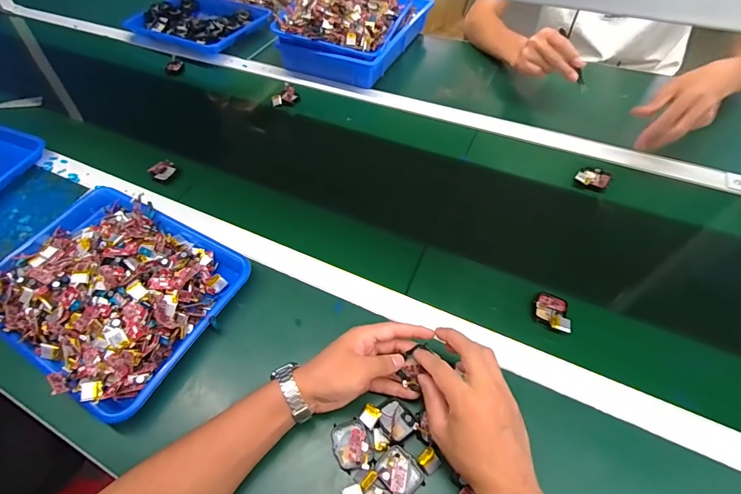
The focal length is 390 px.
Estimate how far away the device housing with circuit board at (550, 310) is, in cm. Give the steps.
Opposite edges: (538, 293), (570, 333)
Actual span ~ 6.6 cm
Apparent span = sqrt((570 - 538)**2 + (333 - 293)**2) = 51 px
Depth = focal length * actual span / apparent span = 390 * 6.6 / 51 = 50.5 cm
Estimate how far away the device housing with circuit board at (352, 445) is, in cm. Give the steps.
Opposite edges: (350, 419), (350, 471)
Actual span ~ 5.5 cm
Apparent span = 471 - 419 = 52 px
Depth = focal length * actual span / apparent span = 390 * 5.5 / 52 = 41.2 cm
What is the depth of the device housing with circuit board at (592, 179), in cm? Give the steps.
Opposite edges: (575, 174), (609, 184)
Actual span ~ 5.9 cm
Apparent span = sqrt((609 - 575)**2 + (184 - 174)**2) = 35 px
Depth = focal length * actual span / apparent span = 390 * 5.9 / 35 = 65.7 cm
